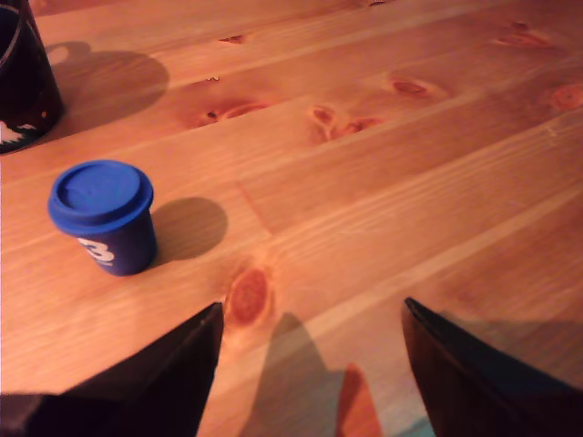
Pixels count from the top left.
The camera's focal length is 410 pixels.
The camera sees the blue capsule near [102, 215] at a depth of 14 centimeters.
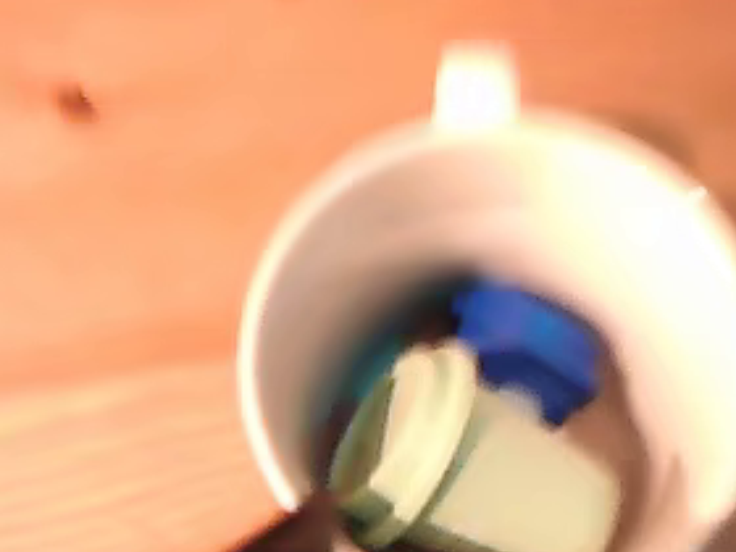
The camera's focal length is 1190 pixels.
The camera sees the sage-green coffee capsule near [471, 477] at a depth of 20 centimeters.
